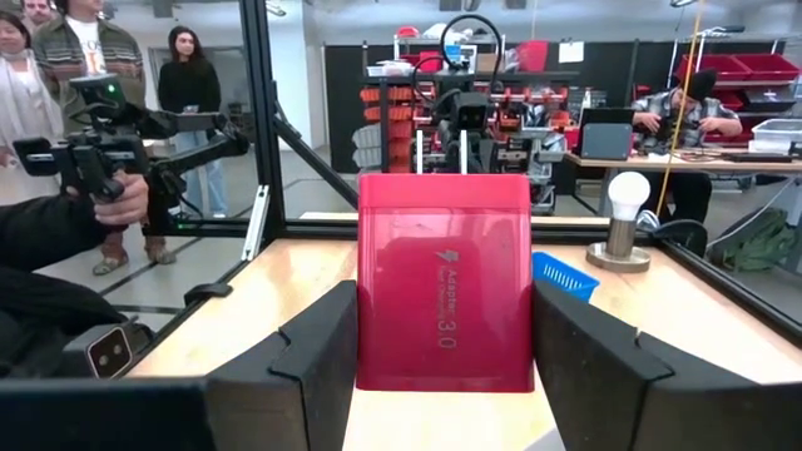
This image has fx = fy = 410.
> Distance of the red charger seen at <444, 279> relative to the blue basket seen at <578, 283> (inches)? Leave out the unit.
18
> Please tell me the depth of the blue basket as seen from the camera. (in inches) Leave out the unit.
20
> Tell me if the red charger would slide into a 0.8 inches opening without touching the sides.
no
